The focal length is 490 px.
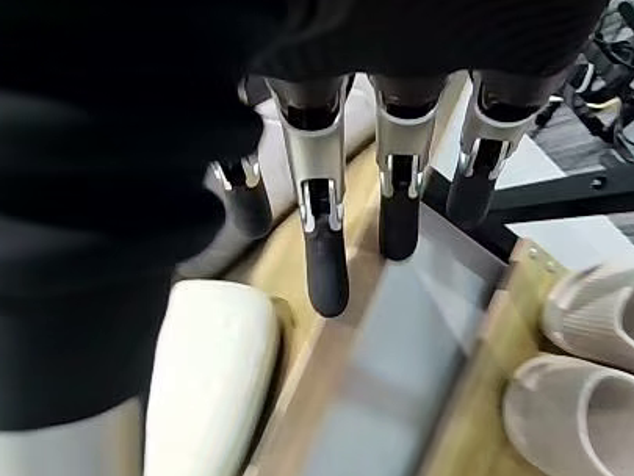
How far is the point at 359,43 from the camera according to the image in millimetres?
81

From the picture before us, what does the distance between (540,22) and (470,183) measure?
82mm

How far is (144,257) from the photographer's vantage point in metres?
0.059

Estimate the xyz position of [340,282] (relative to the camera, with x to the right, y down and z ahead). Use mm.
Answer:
(8, 16, 173)

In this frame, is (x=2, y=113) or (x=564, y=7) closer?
(x=2, y=113)

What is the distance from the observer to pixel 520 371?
390mm

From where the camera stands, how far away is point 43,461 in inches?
2.42

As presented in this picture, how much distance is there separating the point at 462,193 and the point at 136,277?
4.88 inches

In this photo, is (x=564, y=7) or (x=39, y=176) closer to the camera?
(x=39, y=176)

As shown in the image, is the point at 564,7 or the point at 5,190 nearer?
the point at 5,190

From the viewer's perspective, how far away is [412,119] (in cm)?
14.4

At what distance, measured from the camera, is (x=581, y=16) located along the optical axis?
0.076 meters

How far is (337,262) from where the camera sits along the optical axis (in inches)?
6.76

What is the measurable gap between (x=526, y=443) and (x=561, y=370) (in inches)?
2.59

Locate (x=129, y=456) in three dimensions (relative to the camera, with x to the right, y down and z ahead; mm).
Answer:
(-27, 31, 70)

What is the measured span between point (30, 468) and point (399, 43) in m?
0.078

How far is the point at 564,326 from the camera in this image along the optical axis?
41.0 cm

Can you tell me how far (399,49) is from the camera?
82mm

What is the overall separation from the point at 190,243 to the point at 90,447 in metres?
0.030

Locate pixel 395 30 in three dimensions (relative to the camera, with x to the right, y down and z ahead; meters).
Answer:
(0.012, -0.030, 0.078)
